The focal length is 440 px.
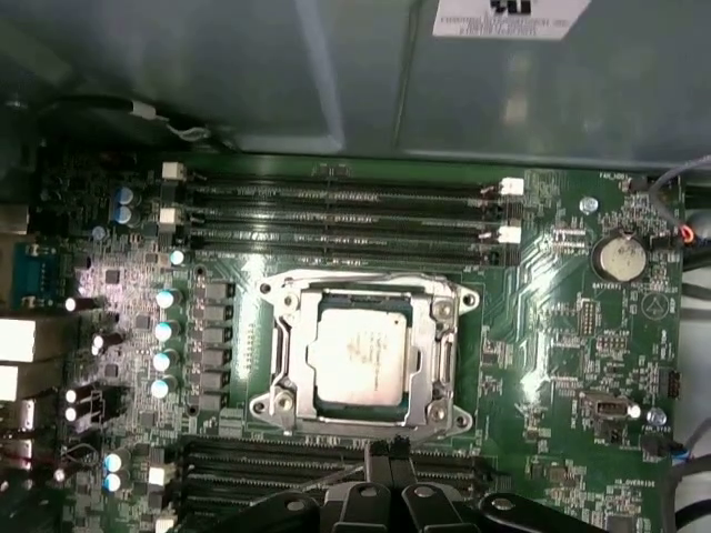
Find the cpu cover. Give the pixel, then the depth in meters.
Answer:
(444, 359), 0.196 meters

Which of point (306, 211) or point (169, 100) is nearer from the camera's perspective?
point (169, 100)

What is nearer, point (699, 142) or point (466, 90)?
point (466, 90)

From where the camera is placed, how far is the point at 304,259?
205 mm

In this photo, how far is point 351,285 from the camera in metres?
0.202

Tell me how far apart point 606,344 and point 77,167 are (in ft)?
0.864

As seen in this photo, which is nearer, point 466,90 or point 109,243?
point 466,90

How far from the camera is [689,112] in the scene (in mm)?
140

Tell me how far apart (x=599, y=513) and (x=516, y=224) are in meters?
0.138

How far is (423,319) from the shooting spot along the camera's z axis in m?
0.196

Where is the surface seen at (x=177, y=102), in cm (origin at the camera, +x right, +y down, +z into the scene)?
(-6.6, -6.3, 16.3)

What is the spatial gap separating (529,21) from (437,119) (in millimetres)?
62

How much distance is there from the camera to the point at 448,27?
10.0 centimetres

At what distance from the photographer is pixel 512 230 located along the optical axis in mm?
184

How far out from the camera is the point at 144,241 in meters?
0.210

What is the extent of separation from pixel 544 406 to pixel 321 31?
18.0 cm

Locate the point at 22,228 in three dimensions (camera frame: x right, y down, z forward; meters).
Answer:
(-0.141, -0.019, 0.186)

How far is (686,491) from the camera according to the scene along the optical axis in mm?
209
